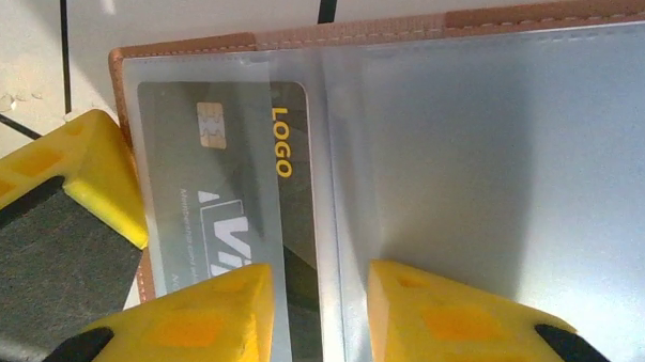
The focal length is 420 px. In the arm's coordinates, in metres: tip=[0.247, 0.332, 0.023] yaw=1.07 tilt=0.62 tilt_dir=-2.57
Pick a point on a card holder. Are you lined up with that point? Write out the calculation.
Card holder: at (396, 28)
Going straight down, the gripper lands at: (319, 283)
Gap right in the picture ~ 0.015 m
Gap up in the picture ~ 0.055 m
Picture right, in the arm's axes = (cos(yaw), sin(yaw)) = (cos(1.07), sin(1.07)) = (0.480, 0.877)
Picture up, in the arm's axes = (-sin(yaw), cos(yaw)) = (-0.877, 0.480)
Move = gap right * picture right + gap up * picture up = 0.015 * (0.480, 0.877) + 0.055 * (-0.877, 0.480) = (-0.041, 0.040) m
Goal = tip + move = (0.247, 0.332) + (-0.041, 0.040) = (0.206, 0.372) m
Distance to move = sqrt((-0.041)**2 + 0.040**2) = 0.057 m
Lined up (within 0.02 m)? 0.057 >= 0.02, so no
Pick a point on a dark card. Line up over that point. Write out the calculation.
Dark card: at (225, 188)
Going straight down, the gripper lands at: (319, 283)
Gap right in the picture ~ -0.024 m
Gap up in the picture ~ 0.020 m
Picture right, in the arm's axes = (cos(yaw), sin(yaw)) = (cos(1.07), sin(1.07)) = (0.480, 0.877)
Picture up, in the arm's axes = (-sin(yaw), cos(yaw)) = (-0.877, 0.480)
Move = gap right * picture right + gap up * picture up = -0.024 * (0.480, 0.877) + 0.020 * (-0.877, 0.480) = (-0.029, -0.011) m
Goal = tip + move = (0.247, 0.332) + (-0.029, -0.011) = (0.218, 0.321) m
Distance to move = sqrt((-0.029)**2 + (-0.011)**2) = 0.031 m
Lined up before moving (within 0.02 m)? 0.031 >= 0.02, so no
